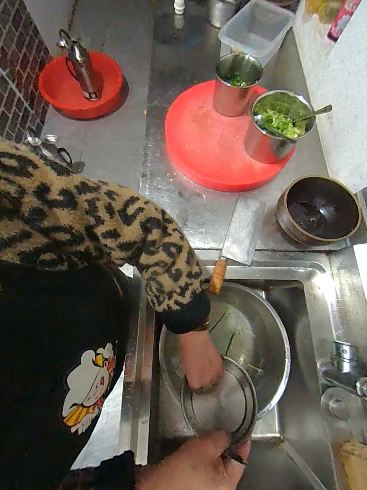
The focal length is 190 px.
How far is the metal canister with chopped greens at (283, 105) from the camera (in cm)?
53.3
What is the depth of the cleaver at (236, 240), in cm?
52.9
